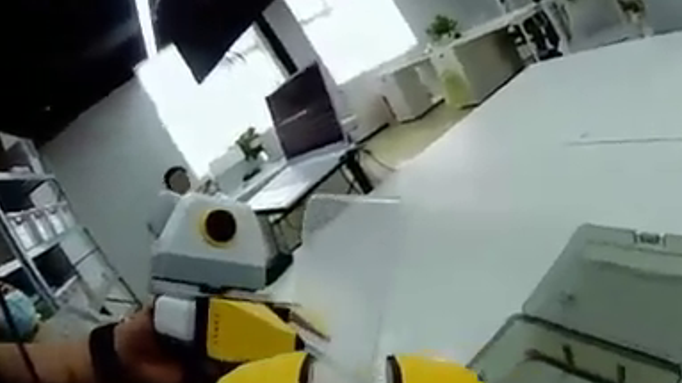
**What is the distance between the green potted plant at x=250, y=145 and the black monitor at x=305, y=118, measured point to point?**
194.7 cm

